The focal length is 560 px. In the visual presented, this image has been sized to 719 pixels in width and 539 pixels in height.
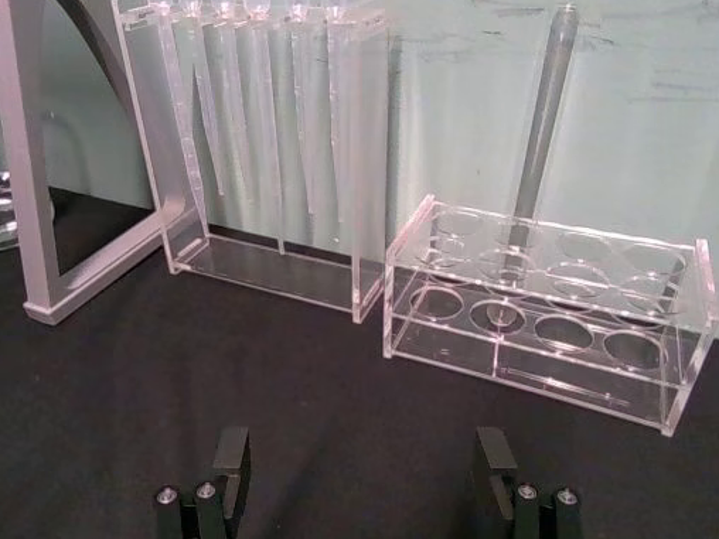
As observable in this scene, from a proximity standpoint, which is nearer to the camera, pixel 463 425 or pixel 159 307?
pixel 463 425

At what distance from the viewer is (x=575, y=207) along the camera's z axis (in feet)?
1.108

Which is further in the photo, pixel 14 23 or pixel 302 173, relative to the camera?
pixel 302 173

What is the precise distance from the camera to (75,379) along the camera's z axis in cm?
31.5

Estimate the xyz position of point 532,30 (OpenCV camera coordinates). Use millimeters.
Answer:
(92, -127, 297)

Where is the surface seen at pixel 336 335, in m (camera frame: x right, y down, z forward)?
(-0.015, 0.041, 0.347)

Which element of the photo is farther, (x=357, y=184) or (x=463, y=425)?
(x=357, y=184)

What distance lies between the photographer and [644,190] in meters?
0.317

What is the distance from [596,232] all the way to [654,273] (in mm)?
40

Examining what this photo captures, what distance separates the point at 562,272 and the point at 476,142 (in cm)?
9.4

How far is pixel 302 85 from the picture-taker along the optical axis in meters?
0.346

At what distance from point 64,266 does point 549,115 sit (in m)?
0.360

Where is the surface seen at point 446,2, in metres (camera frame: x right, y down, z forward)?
(0.048, -0.147, 0.307)

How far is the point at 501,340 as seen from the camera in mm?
310

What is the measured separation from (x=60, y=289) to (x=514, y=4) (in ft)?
1.066

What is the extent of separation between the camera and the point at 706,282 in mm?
270

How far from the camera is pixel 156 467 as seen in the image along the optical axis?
0.266 meters

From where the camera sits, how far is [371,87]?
0.319m

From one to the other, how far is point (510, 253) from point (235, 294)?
184 millimetres

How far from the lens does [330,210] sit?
1.341 ft

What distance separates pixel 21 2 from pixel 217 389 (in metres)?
0.238
